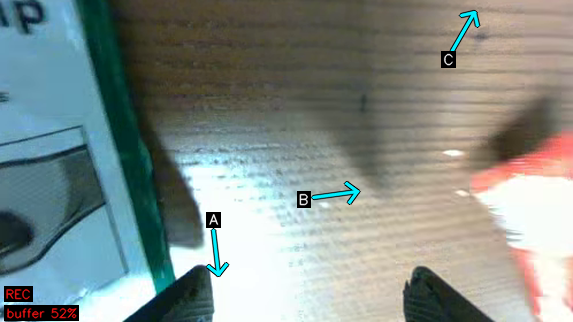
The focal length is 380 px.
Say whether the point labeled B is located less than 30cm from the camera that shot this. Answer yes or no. yes
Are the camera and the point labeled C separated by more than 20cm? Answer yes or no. no
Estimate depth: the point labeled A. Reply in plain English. The image puts the point labeled A at a depth of 11.0cm.
